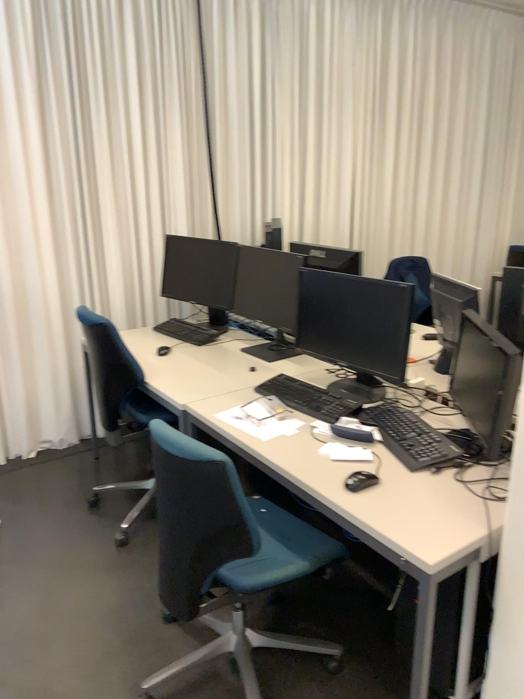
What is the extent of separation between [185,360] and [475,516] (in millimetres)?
1599

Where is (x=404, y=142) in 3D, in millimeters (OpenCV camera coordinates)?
(1123, -1568, 4555)

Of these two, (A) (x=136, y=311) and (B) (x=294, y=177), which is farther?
(B) (x=294, y=177)

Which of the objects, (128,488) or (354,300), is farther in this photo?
(128,488)

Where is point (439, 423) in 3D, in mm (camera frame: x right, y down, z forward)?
(627, 286, 2039)

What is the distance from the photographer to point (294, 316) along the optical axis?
2496 mm

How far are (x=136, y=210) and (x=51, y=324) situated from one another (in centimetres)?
84

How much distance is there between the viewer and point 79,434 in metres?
3.56

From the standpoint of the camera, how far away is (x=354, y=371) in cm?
244

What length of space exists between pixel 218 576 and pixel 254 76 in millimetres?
3079

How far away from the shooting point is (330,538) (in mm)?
2047

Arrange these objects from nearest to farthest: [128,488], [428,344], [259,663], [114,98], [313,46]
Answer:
[259,663], [428,344], [128,488], [114,98], [313,46]

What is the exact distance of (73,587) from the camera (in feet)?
7.62

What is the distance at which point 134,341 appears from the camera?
3070 mm

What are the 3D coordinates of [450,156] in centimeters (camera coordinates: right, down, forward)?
(160, -157, 489)

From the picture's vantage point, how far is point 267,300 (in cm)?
278

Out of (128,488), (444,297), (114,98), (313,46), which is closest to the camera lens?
(444,297)

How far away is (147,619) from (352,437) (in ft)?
3.41

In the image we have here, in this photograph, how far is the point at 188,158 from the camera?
3.55 meters

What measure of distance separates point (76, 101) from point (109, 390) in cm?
167

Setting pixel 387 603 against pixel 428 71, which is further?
pixel 428 71

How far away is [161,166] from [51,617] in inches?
97.2

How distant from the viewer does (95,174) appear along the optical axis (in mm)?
3281
